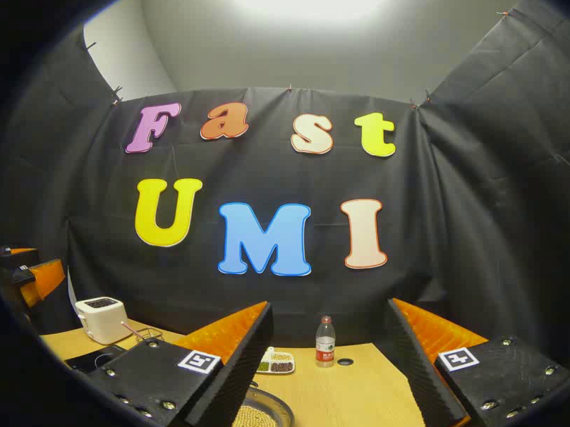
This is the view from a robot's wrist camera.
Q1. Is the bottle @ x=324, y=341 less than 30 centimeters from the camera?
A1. No

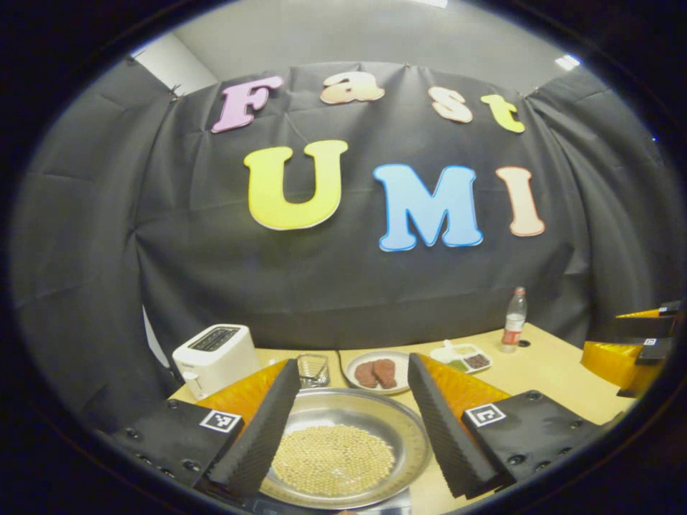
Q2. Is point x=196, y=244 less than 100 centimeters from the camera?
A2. Yes

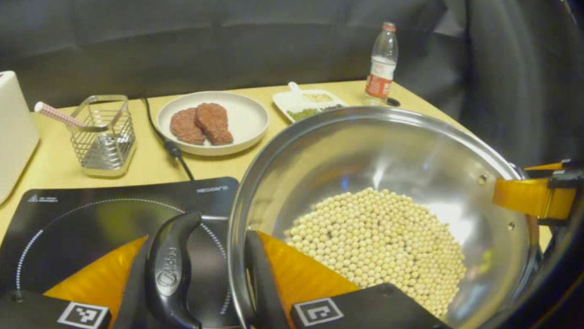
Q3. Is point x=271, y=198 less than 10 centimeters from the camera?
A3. No

